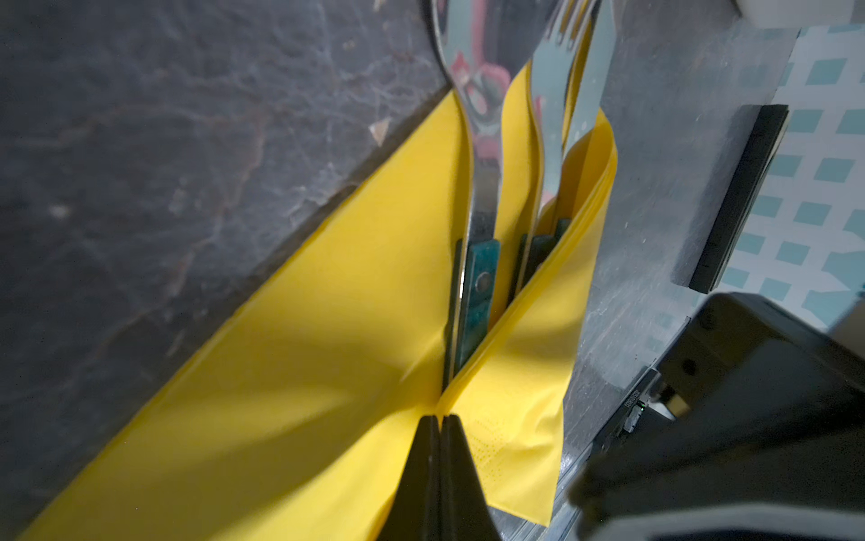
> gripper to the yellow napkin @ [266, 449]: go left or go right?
Left
